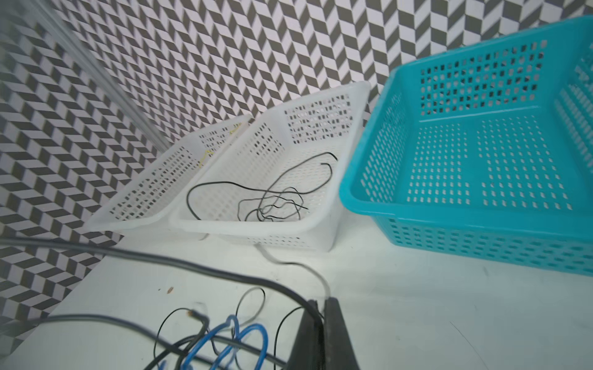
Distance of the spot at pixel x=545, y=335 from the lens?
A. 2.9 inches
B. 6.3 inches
B.

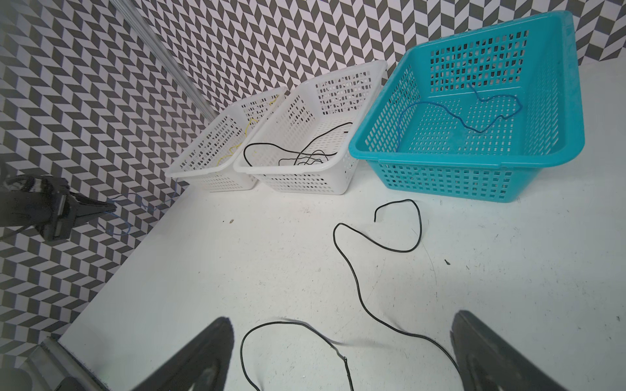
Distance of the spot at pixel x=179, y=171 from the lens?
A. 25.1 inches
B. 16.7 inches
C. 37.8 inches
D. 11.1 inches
A.

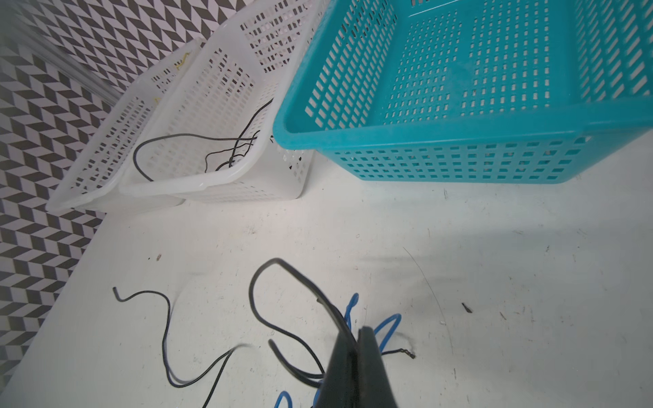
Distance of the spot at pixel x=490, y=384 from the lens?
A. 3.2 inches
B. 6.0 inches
B.

